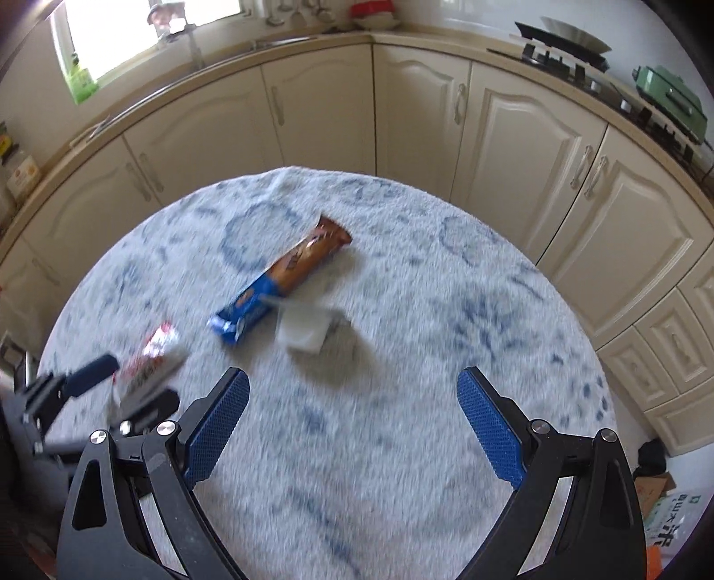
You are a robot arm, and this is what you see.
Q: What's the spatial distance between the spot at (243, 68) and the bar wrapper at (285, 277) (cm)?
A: 78.0 cm or so.
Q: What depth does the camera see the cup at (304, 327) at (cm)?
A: I'd say 15.9 cm.
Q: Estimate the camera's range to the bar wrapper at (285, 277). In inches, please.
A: Approximately 6.7 in.
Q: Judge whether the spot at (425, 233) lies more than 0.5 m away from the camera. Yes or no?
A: no
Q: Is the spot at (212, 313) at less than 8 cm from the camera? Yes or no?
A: no
